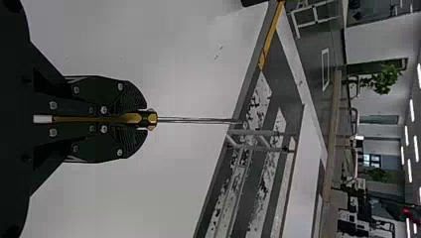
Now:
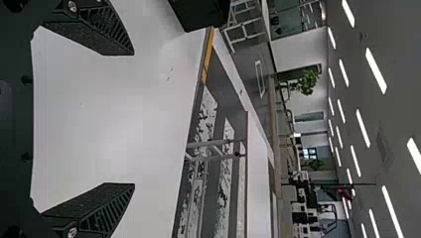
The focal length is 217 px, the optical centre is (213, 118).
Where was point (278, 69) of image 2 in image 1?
[349, 61]
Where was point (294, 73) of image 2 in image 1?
[369, 67]
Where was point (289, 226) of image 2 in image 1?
[332, 232]
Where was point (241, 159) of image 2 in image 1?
[289, 154]
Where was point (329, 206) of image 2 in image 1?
[386, 224]
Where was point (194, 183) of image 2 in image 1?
[235, 170]
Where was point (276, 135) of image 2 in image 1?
[334, 134]
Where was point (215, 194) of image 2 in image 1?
[256, 185]
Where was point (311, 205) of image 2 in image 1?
[363, 218]
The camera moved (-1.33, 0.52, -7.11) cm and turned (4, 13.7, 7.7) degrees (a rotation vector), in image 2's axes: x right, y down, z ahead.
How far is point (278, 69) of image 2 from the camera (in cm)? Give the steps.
Match in image 1: (349, 61)
Lens distortion: small
With the camera's turn undone = (349, 61) rotated by (-4, -13.7, -7.7) degrees = (277, 70)
Parallax in x = 277 - 278 = -1 px, too small to triangulate
Depth ≈ 987.9 cm
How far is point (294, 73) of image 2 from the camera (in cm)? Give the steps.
Match in image 1: (369, 67)
Lens distortion: small
With the camera's turn undone = (369, 67) rotated by (-4, -13.7, -7.7) degrees = (293, 73)
Parallax in x = 293 - 294 = -1 px, too small to triangulate
Depth ≈ 981.9 cm
